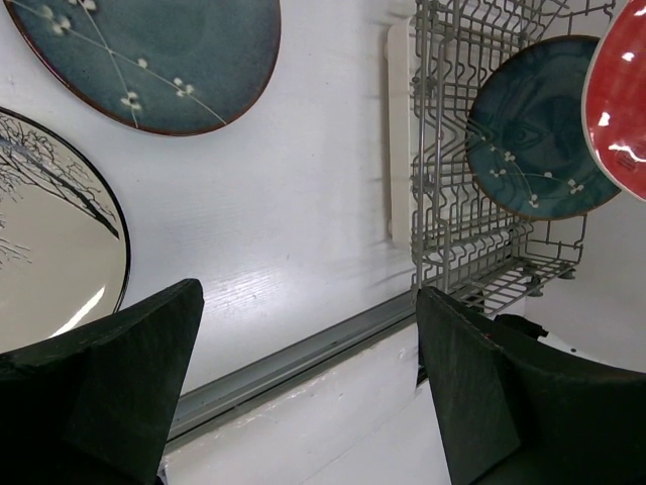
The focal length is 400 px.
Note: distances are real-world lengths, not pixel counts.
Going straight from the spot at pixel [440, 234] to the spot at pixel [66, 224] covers 0.438 meters.
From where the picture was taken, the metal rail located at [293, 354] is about 0.484 meters away.
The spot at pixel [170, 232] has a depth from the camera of 0.360 meters.
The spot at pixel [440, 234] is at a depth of 0.550 meters.
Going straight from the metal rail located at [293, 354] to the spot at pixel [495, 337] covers 0.415 meters.
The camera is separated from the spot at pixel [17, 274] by 0.286 meters.
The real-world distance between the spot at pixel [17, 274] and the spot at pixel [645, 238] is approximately 0.903 meters.
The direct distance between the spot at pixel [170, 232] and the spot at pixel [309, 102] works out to 0.206 meters.
